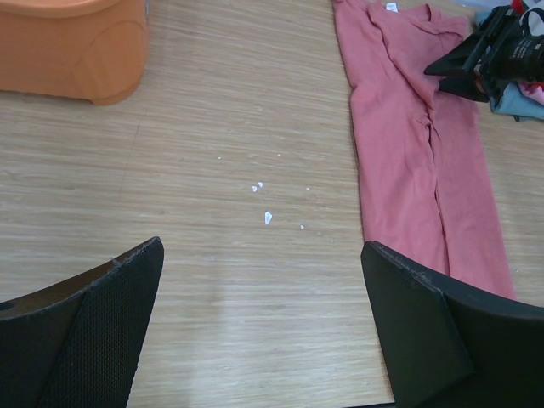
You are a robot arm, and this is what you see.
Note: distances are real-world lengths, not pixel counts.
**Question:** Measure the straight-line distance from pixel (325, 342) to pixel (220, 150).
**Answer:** approximately 27.0 centimeters

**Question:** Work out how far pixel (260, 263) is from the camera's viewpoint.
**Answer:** approximately 40.3 centimeters

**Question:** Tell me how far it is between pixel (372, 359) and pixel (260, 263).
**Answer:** approximately 18.3 centimeters

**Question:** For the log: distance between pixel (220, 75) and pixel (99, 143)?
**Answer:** approximately 18.4 centimeters

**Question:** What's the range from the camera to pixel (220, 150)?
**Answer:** approximately 43.0 centimeters

